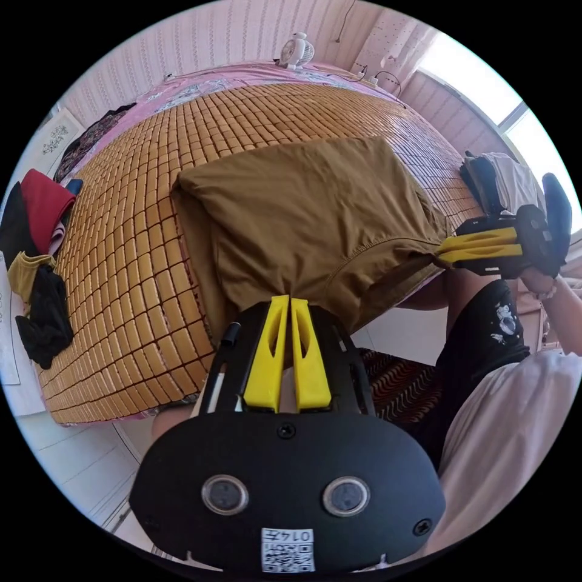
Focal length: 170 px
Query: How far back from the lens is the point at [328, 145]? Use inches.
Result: Somewhere near 9.0 in.
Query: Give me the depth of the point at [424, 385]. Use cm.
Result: Depth: 24.6 cm.
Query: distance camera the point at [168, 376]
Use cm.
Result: The depth is 14.6 cm.
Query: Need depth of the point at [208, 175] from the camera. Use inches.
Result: 7.0 in from the camera.
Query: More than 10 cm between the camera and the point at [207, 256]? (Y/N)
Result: Y
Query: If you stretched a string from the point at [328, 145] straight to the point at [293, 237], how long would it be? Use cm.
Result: The distance is about 21.3 cm.
